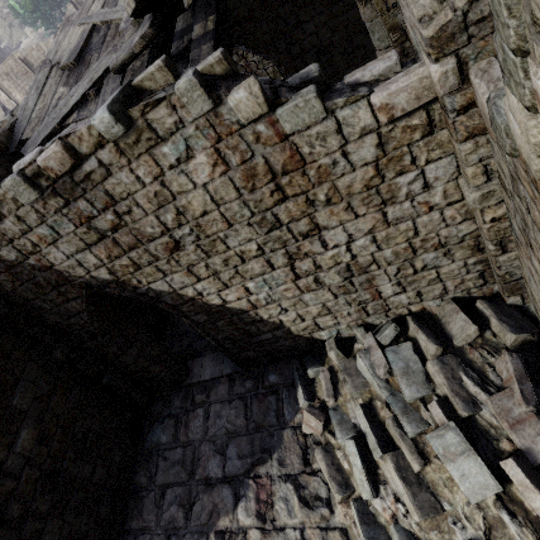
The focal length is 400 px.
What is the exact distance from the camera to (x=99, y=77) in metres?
9.08

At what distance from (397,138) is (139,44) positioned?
482 cm

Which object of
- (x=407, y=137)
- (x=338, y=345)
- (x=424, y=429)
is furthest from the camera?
(x=338, y=345)

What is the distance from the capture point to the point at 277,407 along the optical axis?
8883 mm

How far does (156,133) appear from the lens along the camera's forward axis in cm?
508

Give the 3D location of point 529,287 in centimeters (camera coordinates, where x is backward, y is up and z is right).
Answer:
(-631, -22, 368)

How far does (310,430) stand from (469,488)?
2.92m

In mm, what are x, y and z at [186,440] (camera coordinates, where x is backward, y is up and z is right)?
(-9607, -3967, -2010)

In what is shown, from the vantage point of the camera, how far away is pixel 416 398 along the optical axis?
670 centimetres

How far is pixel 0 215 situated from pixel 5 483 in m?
5.04

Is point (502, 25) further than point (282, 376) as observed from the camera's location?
No

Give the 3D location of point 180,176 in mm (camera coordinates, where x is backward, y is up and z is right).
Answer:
(-5551, 1339, -1291)

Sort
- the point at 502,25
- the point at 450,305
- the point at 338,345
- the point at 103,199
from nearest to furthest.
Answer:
the point at 502,25
the point at 103,199
the point at 450,305
the point at 338,345

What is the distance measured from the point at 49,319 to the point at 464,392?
7844 mm

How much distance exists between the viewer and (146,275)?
720 cm

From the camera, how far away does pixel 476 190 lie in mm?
5222

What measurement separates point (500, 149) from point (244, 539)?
24.8 ft

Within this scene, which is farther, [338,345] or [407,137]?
[338,345]

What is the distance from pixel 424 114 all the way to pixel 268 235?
107 inches

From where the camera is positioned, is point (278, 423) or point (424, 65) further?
point (278, 423)

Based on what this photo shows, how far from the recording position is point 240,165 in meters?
5.38

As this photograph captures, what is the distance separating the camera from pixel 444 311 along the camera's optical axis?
743 centimetres

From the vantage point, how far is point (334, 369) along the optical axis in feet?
27.6
